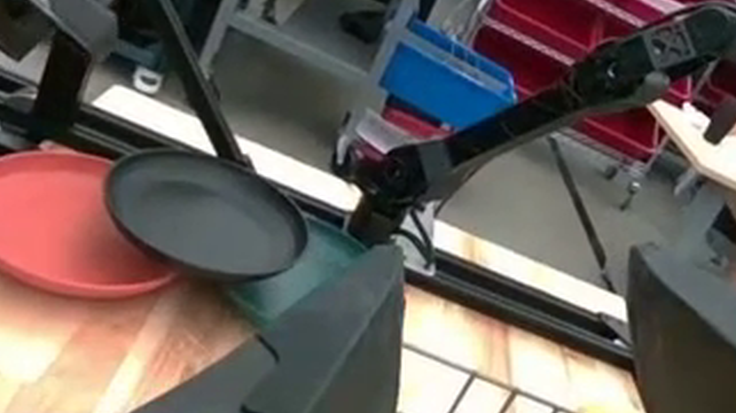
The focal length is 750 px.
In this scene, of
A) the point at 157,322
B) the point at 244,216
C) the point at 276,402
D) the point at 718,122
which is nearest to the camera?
the point at 276,402

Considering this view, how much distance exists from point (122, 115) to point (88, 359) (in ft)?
1.303

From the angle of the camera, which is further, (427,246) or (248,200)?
(427,246)

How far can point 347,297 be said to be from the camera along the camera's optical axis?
0.280 feet

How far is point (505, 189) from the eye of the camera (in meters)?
3.463

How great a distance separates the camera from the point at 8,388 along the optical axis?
543 millimetres

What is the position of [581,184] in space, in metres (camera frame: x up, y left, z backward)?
(0.116, -1.140, -3.859)

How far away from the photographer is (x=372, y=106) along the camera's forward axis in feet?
9.430

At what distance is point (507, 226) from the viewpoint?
3.144m

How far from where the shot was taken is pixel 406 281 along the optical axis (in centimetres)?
85.8

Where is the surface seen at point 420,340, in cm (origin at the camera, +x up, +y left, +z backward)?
(-13.7, -5.7, -78.0)

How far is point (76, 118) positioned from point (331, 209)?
29.8cm

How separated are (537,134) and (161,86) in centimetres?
225.8

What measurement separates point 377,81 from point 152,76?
81.4 centimetres

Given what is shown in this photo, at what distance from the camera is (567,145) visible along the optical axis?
425.1cm

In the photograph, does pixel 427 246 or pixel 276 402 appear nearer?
pixel 276 402

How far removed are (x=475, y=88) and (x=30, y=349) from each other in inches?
91.28

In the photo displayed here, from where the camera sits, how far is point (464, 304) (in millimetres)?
869

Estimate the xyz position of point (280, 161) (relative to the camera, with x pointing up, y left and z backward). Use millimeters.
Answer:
(59, 109, -974)

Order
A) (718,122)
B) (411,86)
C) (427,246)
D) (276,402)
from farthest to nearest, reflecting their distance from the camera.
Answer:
1. (411,86)
2. (718,122)
3. (427,246)
4. (276,402)

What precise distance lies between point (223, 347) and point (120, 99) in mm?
425

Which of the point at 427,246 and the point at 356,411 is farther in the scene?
the point at 427,246

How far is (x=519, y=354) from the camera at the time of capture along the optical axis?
2.728ft
